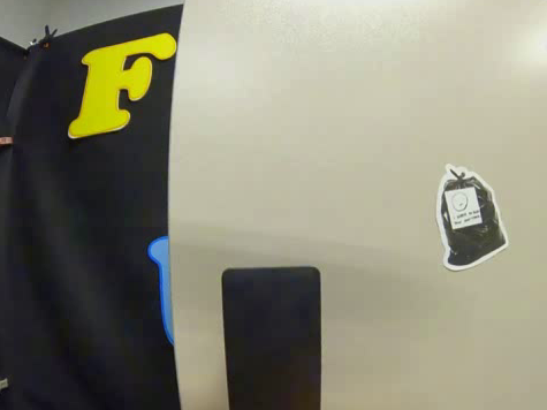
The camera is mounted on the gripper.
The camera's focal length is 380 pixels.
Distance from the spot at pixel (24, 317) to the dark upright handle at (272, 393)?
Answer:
The distance is about 36 inches.
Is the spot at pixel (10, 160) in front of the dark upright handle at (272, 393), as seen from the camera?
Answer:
no
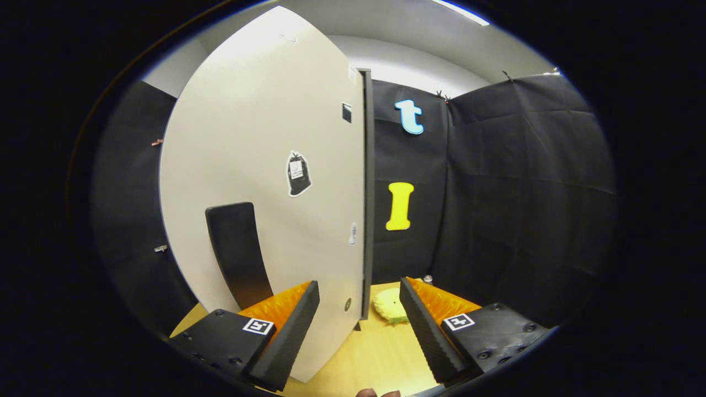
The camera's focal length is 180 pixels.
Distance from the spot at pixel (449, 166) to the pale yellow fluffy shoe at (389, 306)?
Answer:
The distance is about 41 inches.
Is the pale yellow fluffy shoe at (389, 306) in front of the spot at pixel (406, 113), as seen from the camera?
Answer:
yes
